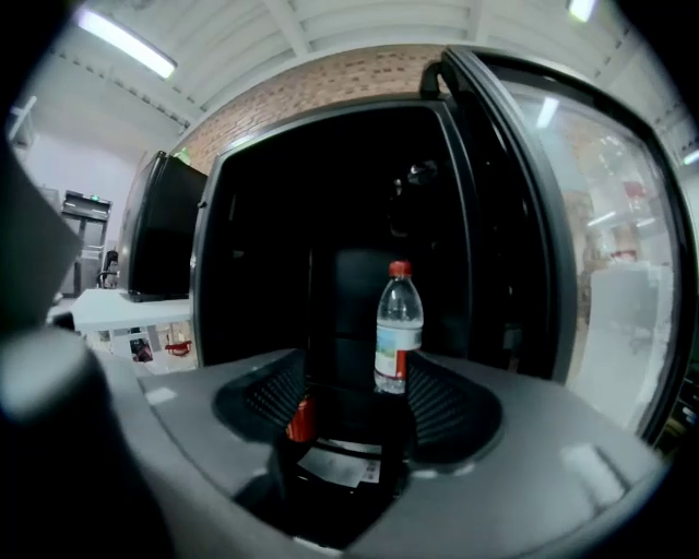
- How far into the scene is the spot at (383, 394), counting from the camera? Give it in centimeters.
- About 19.2 cm.
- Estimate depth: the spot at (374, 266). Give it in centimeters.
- About 44.2 cm.
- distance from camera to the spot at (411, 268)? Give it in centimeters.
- About 21.7 cm.
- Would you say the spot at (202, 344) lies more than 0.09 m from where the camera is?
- Yes.
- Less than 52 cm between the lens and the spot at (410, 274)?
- Yes.
